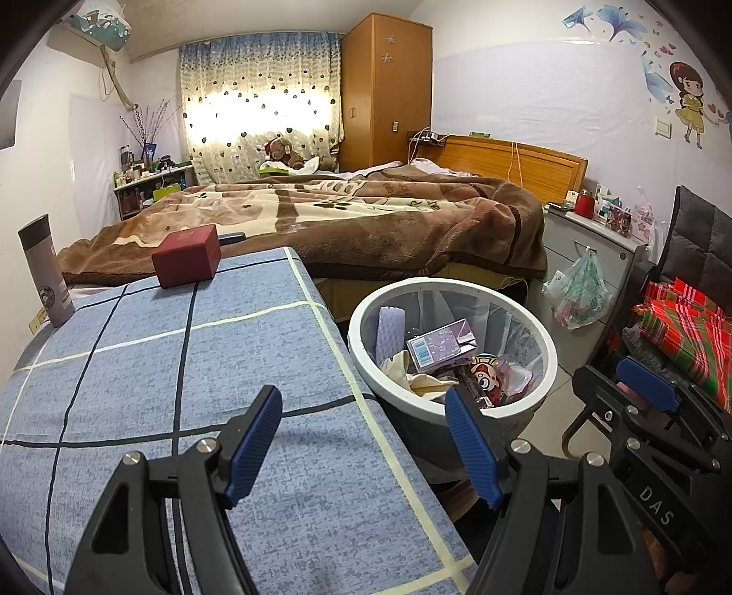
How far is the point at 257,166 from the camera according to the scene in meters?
2.288

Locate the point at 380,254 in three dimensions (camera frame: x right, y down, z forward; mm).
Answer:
(48, -160, 724)

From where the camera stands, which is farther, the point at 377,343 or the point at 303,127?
the point at 303,127

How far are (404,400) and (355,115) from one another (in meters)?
2.483

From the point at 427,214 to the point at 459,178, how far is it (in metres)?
0.556

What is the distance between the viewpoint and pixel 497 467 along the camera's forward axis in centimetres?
6.5

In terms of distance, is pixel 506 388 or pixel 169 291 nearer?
pixel 506 388

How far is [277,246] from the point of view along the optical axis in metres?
0.641

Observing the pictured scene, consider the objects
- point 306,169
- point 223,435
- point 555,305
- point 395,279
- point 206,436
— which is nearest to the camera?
point 223,435

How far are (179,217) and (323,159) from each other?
6.296 ft

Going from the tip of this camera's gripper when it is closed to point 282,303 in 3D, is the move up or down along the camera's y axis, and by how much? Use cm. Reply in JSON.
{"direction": "up", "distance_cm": 5.0}

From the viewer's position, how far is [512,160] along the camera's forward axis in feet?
4.045

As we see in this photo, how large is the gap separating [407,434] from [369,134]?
2192 millimetres

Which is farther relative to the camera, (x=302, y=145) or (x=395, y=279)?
(x=302, y=145)

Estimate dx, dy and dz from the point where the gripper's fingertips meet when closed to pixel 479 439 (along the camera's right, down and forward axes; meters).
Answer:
(0.038, 0.005, -0.053)

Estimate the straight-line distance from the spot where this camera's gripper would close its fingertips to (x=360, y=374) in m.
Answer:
0.123

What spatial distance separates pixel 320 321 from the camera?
1.020ft

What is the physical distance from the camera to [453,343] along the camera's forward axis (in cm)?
28.1

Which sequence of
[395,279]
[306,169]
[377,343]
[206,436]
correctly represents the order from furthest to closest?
1. [306,169]
2. [395,279]
3. [377,343]
4. [206,436]

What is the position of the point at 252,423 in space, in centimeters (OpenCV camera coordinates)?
(-3.6, 3.6, 8.3)

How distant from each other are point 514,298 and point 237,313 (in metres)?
1.065

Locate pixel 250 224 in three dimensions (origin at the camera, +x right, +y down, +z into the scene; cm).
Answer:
(-36.3, -29.4, 82.8)

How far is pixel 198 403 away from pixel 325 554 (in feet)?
0.533

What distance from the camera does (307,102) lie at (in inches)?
81.95

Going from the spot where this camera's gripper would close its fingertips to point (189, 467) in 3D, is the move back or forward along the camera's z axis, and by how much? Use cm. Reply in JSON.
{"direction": "back", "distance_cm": 7.2}

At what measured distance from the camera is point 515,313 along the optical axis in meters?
0.337

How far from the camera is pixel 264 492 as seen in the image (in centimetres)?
15.2
